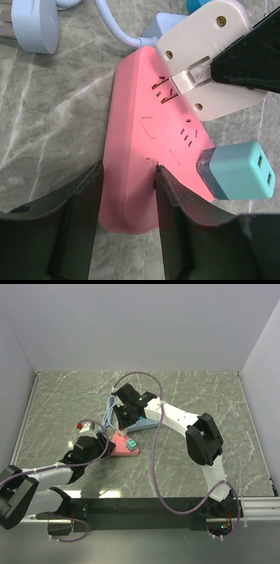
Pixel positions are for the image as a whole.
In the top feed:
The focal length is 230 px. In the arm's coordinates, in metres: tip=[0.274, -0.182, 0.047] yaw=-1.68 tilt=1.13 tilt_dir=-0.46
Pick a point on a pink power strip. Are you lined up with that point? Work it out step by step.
Pink power strip: at (134, 146)
Spot straight below the gripper: (128, 168)
Gap right in the image ≈ -0.002 m
Gap up in the image ≈ 0.014 m
Image right, in the arm's axes = (cos(yaw), sin(yaw)) = (cos(-1.68), sin(-1.68)) = (-0.109, -0.994)
Image up, in the arm's axes = (-sin(yaw), cos(yaw)) = (0.994, -0.109)
Move = gap right * image right + gap up * image up = -0.002 * (-0.109, -0.994) + 0.014 * (0.994, -0.109) = (0.014, 0.000) m
Target = tip + move = (0.274, -0.182) + (0.014, 0.000) = (0.288, -0.182) m
Distance to move = sqrt(0.014^2 + 0.000^2) = 0.014 m
Lined up (within 0.02 m)? 0.014 < 0.02, so yes
